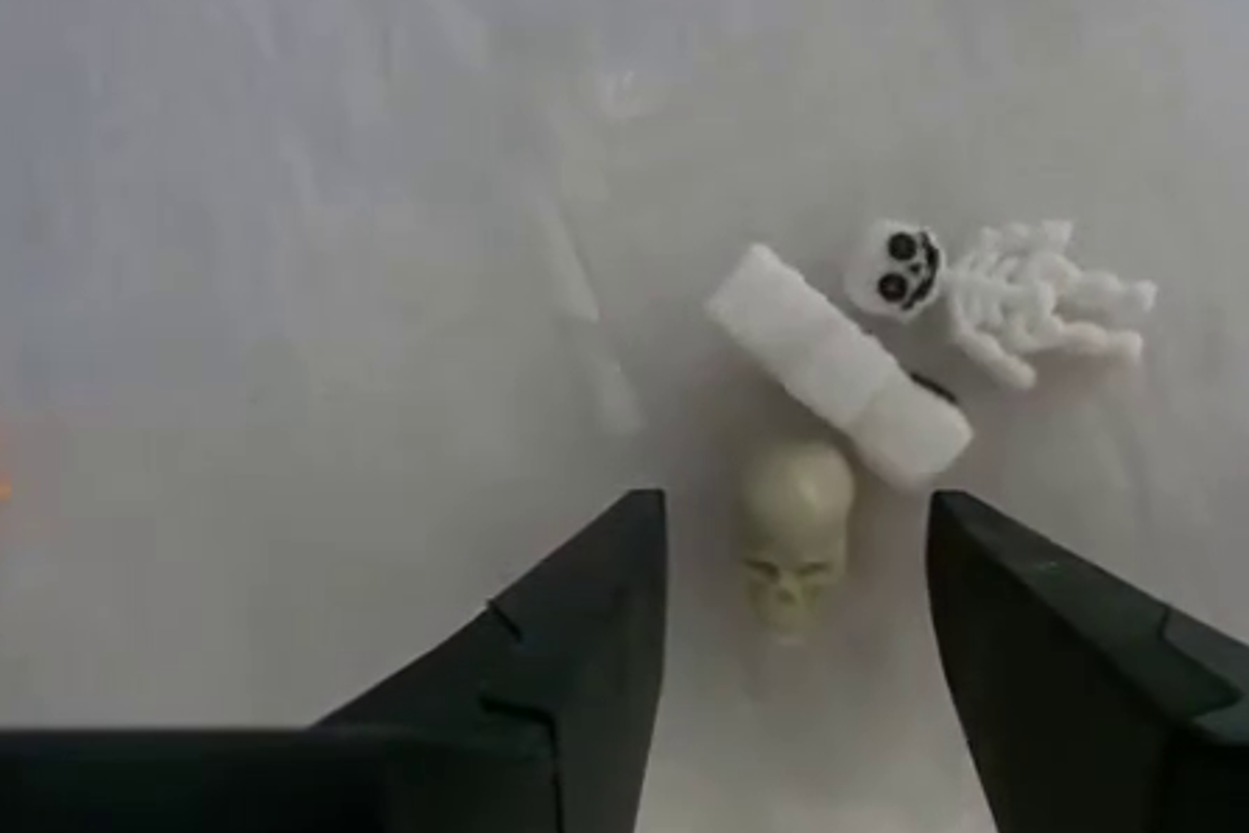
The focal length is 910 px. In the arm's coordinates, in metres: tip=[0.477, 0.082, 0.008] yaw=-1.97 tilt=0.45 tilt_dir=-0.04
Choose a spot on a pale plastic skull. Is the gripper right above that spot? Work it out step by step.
Pale plastic skull: at (794, 532)
Spot straight below the gripper: (821, 543)
Gap right in the picture: about -0.003 m
Gap up in the picture: about 0.002 m
Picture right, in the arm's axes = (cos(yaw), sin(yaw)) = (cos(-1.97), sin(-1.97)) = (-0.389, -0.921)
Picture up, in the arm's axes = (-sin(yaw), cos(yaw)) = (0.921, -0.389)
Move = gap right * picture right + gap up * picture up = -0.003 * (-0.389, -0.921) + 0.002 * (0.921, -0.389) = (0.003, 0.002) m
New position = tip + move = (0.477, 0.082) + (0.003, 0.002) = (0.480, 0.084) m
Length of the move = sqrt(0.003^2 + 0.002^2) = 0.004 m
Lined up (within 0.02 m)? 0.004 < 0.02, so yes
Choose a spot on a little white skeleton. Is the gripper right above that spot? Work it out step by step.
Little white skeleton: at (1010, 297)
Spot straight below the gripper: (821, 543)
Gap right in the picture: about 0.022 m
Gap up in the picture: about 0.029 m
Picture right, in the arm's axes = (cos(yaw), sin(yaw)) = (cos(-1.97), sin(-1.97)) = (-0.389, -0.921)
Picture up, in the arm's axes = (-sin(yaw), cos(yaw)) = (0.921, -0.389)
Move = gap right * picture right + gap up * picture up = 0.022 * (-0.389, -0.921) + 0.029 * (0.921, -0.389) = (0.018, -0.032) m
New position = tip + move = (0.477, 0.082) + (0.018, -0.032) = (0.495, 0.050) m
Length of the move = sqrt(0.018^2 + (-0.032)^2) = 0.037 m
Lined up (within 0.02 m)? 0.037 >= 0.02, so no
